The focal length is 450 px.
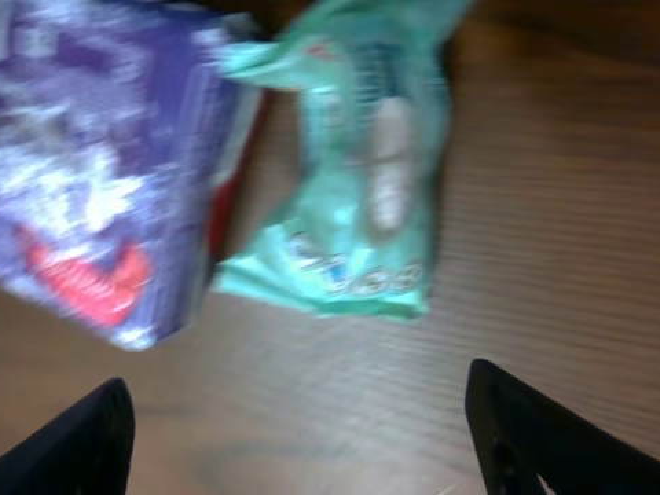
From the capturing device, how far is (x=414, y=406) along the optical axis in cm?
20.8

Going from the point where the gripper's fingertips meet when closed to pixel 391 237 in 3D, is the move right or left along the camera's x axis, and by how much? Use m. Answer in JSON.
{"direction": "right", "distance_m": 0.029}

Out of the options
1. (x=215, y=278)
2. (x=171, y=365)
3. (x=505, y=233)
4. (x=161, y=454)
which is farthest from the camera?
(x=161, y=454)

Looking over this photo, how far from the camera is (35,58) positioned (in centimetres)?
13.5

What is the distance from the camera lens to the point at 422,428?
0.210m

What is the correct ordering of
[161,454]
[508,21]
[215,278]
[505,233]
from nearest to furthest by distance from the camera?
[508,21] < [505,233] < [215,278] < [161,454]

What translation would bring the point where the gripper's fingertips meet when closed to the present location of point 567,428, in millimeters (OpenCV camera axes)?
(44, -8, -26)

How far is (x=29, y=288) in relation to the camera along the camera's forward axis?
0.171 metres

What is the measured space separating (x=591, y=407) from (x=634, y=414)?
1.4 cm

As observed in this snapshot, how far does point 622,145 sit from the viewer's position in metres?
0.160

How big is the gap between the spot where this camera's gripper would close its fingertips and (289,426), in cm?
14.6

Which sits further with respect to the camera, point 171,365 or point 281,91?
point 171,365

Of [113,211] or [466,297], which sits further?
[466,297]

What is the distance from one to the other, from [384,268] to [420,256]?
0.016 metres

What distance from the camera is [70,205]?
0.146 metres

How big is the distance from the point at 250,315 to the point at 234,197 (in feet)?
0.191

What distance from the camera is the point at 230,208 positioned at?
198 millimetres

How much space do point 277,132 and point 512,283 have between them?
11.2 centimetres

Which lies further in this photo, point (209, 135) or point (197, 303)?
point (197, 303)

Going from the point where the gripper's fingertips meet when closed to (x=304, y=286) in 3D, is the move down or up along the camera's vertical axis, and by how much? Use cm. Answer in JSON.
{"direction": "up", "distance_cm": 2.1}

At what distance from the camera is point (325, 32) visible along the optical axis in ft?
0.414

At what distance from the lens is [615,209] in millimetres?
166

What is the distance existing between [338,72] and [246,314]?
0.127 m

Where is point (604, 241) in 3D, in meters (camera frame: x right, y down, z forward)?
(0.098, -0.002, 0.170)

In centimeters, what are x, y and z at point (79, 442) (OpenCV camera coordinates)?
(-4.2, 3.3, 7.1)

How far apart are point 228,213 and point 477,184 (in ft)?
0.343

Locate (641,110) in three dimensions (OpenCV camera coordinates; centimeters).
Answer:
(10.1, -4.5, 15.6)
